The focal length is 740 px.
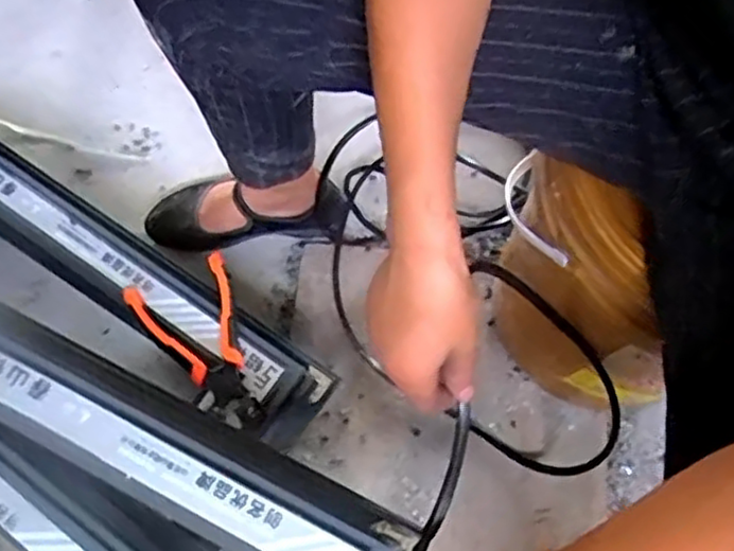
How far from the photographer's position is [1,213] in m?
0.716

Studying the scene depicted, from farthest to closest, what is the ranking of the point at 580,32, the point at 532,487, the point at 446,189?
the point at 532,487 → the point at 580,32 → the point at 446,189

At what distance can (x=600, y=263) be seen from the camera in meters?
0.567

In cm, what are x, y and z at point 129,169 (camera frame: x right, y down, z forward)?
(-31.7, -14.2, 98.5)

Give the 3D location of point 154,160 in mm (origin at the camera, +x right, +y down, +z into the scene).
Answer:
(-286, -155, 991)

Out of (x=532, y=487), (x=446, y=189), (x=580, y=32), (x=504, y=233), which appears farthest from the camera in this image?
(x=504, y=233)

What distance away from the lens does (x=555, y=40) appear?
48.6 centimetres

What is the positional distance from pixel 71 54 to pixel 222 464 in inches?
31.96

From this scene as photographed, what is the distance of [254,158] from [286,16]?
0.251 meters

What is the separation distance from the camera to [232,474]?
474 mm

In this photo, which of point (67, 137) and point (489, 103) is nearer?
point (489, 103)

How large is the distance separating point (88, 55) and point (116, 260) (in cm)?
51.9

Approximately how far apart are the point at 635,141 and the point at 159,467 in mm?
384

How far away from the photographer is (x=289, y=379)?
25.82 inches

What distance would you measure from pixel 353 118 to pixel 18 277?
0.459m

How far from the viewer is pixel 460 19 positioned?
0.435 m

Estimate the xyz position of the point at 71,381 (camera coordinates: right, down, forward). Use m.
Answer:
(-0.201, 0.072, 0.500)

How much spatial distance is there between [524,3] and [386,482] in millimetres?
555

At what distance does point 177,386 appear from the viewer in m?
0.936

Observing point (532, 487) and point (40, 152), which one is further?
point (40, 152)

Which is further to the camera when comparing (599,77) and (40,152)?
(40,152)

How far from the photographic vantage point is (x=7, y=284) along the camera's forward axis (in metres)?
0.895

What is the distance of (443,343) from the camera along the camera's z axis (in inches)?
18.00
